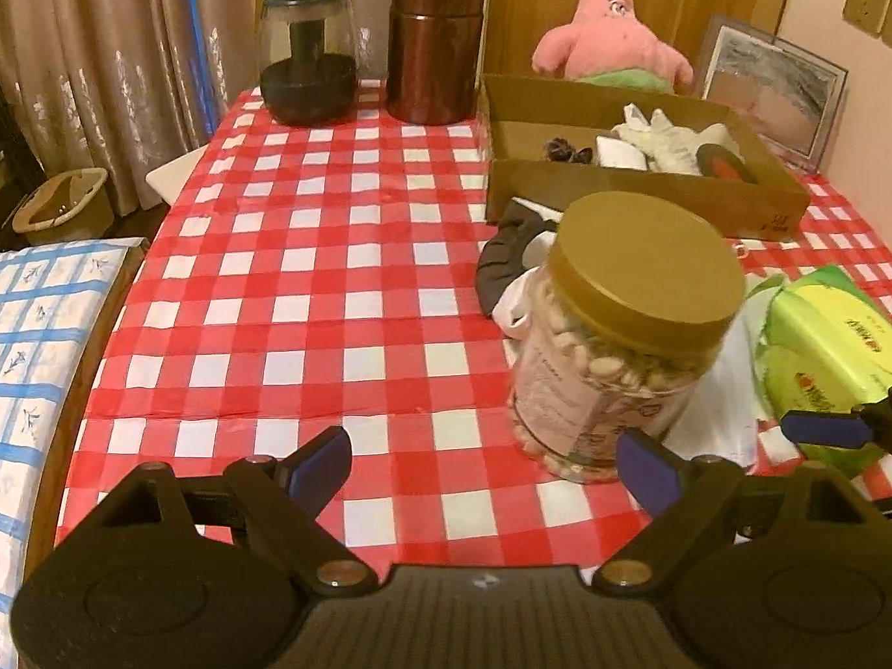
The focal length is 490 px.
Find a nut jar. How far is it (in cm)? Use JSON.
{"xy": [636, 293], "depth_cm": 18.4}
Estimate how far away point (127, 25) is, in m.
1.03
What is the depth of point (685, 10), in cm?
59.5
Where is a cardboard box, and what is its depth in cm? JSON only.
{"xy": [524, 114], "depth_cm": 55.1}
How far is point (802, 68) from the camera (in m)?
0.51
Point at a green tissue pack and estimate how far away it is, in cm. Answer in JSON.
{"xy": [827, 352], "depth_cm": 24.3}
